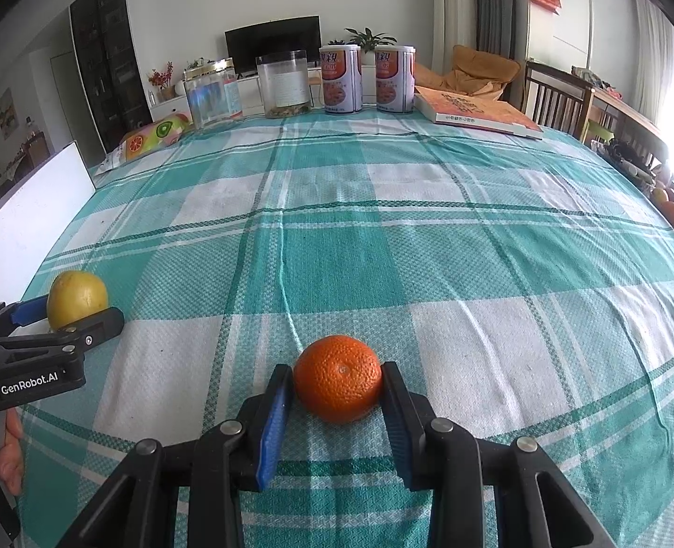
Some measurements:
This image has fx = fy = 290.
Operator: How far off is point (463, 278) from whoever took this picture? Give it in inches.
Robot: 6.4
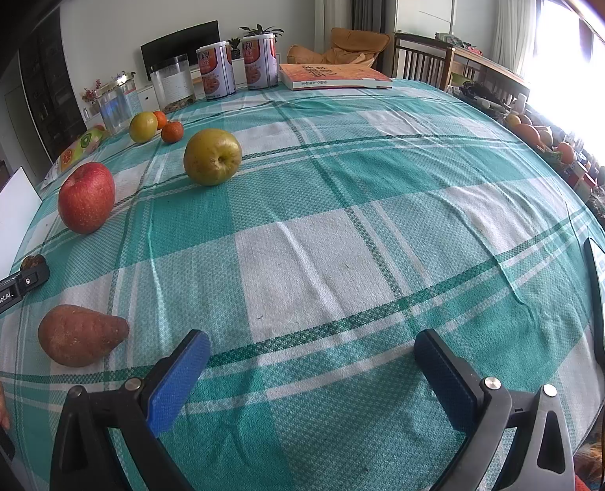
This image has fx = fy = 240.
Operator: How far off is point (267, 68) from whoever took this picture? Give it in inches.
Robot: 14.8
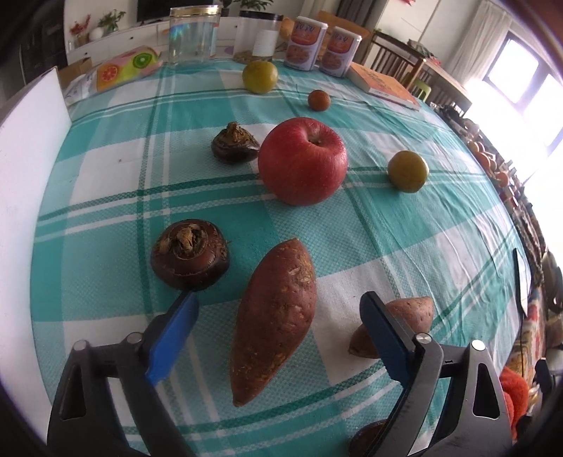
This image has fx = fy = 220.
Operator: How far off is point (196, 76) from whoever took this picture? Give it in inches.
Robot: 10.3
